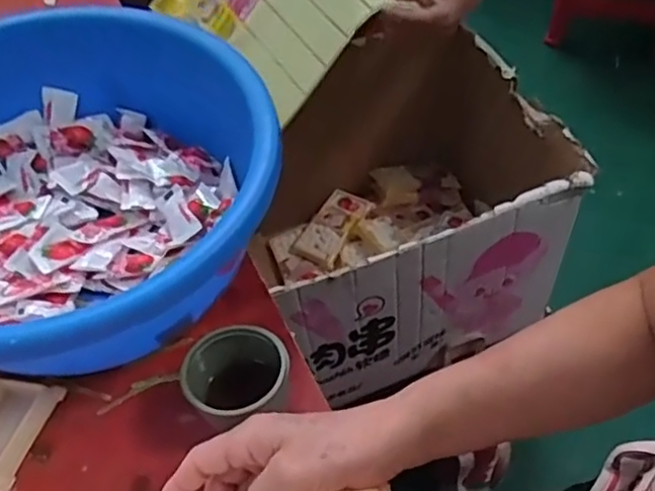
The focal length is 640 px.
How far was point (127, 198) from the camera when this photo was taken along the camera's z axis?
56.8 centimetres

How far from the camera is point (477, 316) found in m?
0.835

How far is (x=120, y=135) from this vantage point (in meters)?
0.599

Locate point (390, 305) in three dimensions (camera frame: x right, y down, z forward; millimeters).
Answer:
(77, 75, 754)

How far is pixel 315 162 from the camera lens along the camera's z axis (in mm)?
1190

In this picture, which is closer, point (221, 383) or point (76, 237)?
point (221, 383)

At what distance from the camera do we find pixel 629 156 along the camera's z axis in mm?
1529

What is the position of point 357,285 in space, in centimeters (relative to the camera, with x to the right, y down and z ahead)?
(3.6, 4.8, 70.4)

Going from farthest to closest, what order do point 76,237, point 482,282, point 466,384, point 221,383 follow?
point 482,282 > point 76,237 > point 221,383 > point 466,384

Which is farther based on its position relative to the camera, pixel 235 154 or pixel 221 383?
pixel 235 154

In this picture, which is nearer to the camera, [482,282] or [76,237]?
[76,237]

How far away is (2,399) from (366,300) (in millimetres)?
388

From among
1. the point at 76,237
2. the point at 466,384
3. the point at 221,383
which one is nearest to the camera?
the point at 466,384

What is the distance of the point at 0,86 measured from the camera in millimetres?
591

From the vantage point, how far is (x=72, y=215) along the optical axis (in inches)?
22.51

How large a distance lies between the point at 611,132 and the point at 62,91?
132.6cm

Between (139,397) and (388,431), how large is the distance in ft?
0.691

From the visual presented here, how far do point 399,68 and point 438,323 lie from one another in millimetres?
398

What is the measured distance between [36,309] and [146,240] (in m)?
0.098

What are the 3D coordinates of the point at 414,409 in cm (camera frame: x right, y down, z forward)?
(5.0, 9.5, 35.2)

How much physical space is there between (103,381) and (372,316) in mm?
350

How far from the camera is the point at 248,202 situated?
0.440m

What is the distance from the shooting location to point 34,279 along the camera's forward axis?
0.523m
